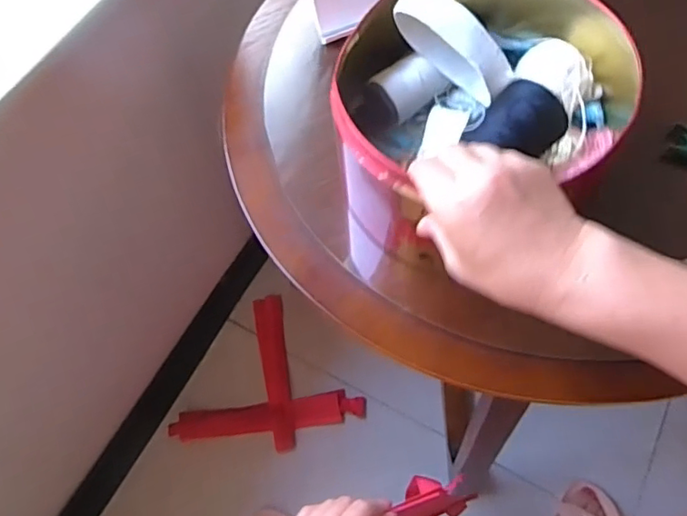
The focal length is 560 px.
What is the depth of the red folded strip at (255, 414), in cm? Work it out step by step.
Edges: (168, 430), (365, 402)
True size ≈ 34.8 cm
Size in the image = sqrt((365 - 168)^2 + (430 - 402)^2) = 199 px
Distance = focal length * true size / size in the image = 560 * 34.8 / 199 = 97.9 cm
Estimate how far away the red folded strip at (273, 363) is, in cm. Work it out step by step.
Edges: (266, 296), (284, 451)
True size ≈ 28.3 cm
Size in the image = sqrt((284 - 266)^2 + (451 - 296)^2) = 156 px
Distance = focal length * true size / size in the image = 560 * 28.3 / 156 = 101.6 cm
